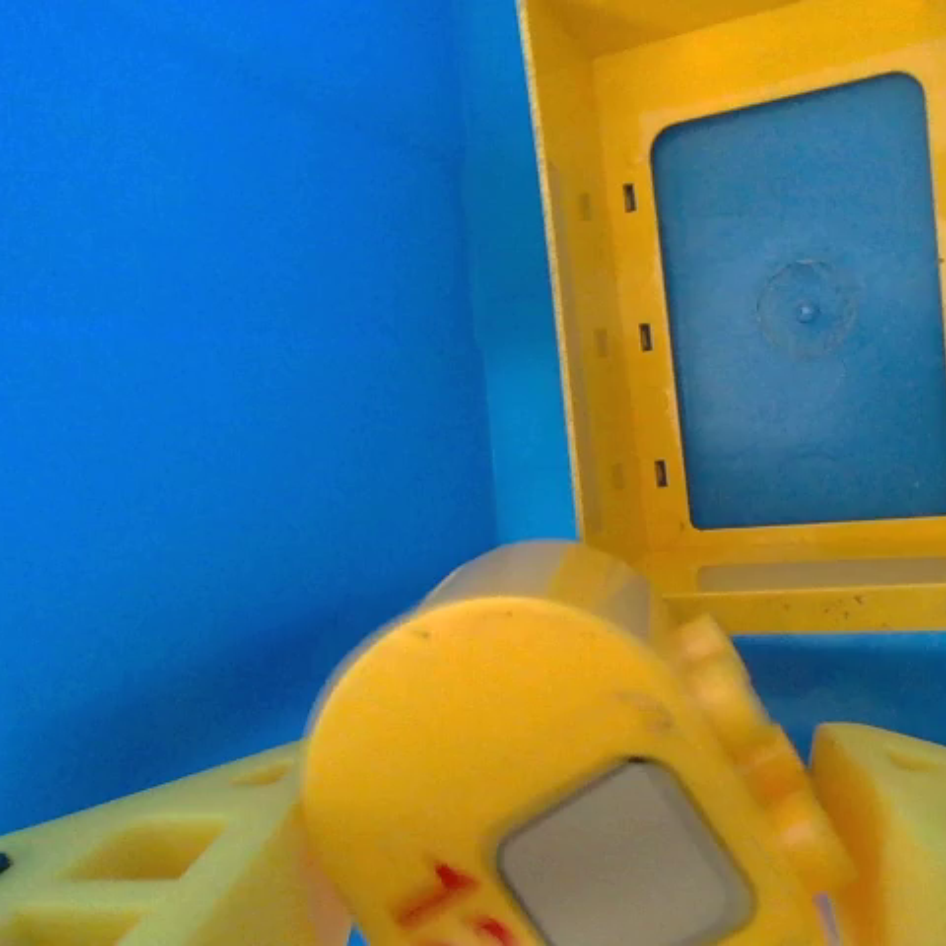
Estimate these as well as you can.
Sliding the bright blue bin seen at (202, 296) straight sideways out of the frame, which way is the shorter trip, right or left?
Answer:
Left.
Where, left or right, would the bright blue bin seen at (202, 296) be in a top-bottom flipped copy of the picture?
Answer:
Left.
